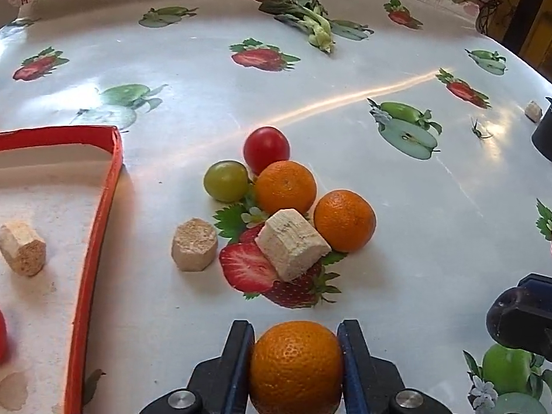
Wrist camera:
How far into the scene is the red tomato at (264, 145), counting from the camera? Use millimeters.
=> 227 mm.
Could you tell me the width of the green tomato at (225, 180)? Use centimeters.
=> 2.7 cm.
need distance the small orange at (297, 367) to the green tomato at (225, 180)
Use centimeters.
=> 14.0 cm.
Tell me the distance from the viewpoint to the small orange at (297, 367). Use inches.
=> 3.9 in.
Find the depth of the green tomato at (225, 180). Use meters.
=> 0.211 m.
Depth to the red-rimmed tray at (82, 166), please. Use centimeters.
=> 22.2 cm.
